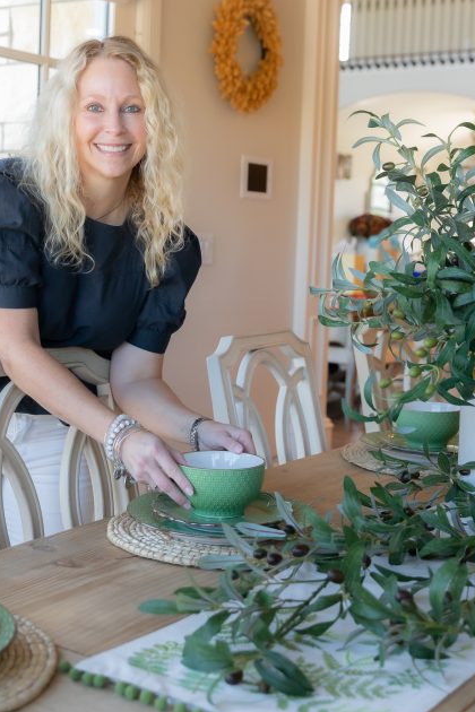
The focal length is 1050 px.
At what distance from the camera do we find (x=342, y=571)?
1007 mm

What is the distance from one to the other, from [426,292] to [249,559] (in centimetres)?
44

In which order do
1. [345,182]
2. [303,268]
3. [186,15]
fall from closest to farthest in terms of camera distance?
[186,15] < [303,268] < [345,182]

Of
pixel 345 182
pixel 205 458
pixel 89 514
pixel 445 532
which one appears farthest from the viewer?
pixel 345 182

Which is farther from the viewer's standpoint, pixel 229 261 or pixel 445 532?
pixel 229 261

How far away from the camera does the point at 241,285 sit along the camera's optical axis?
13.9ft

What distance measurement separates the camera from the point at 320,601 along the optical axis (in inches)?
36.6

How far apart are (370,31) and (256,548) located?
500 inches

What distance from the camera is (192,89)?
12.7 feet

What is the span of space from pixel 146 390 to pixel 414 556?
0.72 metres

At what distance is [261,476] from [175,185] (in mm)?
803

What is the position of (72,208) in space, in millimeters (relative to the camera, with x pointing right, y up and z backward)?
(-281, 252, -1774)

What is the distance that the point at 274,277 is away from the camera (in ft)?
14.5

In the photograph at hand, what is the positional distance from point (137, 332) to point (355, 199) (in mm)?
13082

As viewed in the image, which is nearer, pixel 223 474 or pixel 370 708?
pixel 370 708

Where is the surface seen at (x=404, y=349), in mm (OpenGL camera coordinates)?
(230, 9, -1461)

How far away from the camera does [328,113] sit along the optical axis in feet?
15.0

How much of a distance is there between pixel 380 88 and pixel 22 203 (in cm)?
1141

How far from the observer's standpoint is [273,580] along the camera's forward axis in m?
1.01

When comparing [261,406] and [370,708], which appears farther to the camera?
[261,406]

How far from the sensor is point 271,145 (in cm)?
433

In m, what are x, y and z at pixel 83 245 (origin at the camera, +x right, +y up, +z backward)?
(-0.27, 0.19, -1.82)

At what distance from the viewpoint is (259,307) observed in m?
4.37
